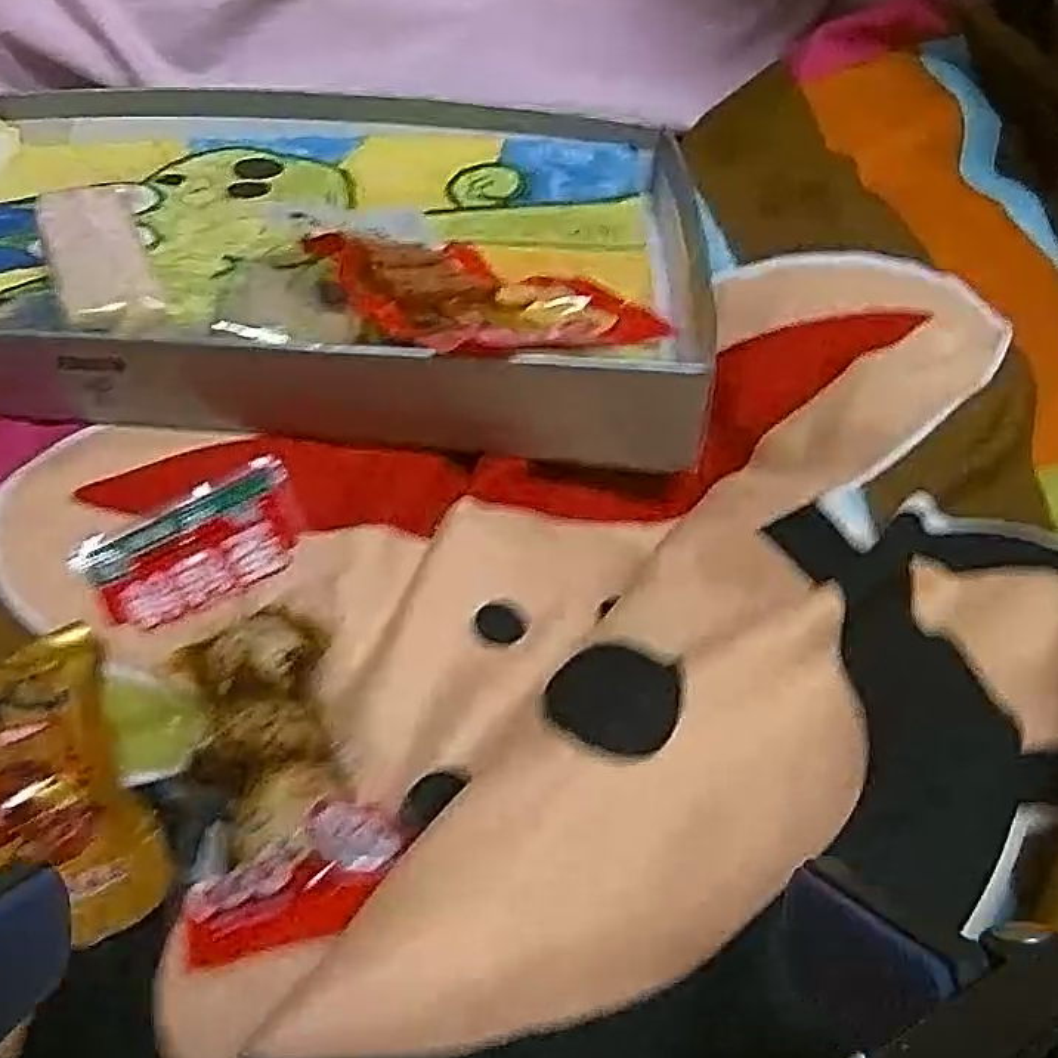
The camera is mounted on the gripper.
If the goal is to get the brown cookie pack seen at (268, 708) farther from the photo's vertical midline, should I tap its right or left side? Answer in JSON.

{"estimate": "right"}

Someone behind the camera has a finger on the brown cookie pack seen at (268, 708). Should I tell them to slide it left or right to reach the gold packet seen at (24, 782)? Answer in JSON.

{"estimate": "left"}

If the small red-green packet seen at (201, 545) were shoved to the left across the picture, would it head toward the edge or the middle? Answer in JSON.

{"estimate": "the edge"}

If arms enter from the left and right edges of the photo and the nearer arm always does the grasp, should the right arm take the red-white packet seen at (282, 885)? Answer in JSON.

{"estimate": "no"}

One statement says the gold packet seen at (24, 782) is right of the image centre; another says it is left. Which should be rejected, the first or the second? Answer in JSON.

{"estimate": "the first"}

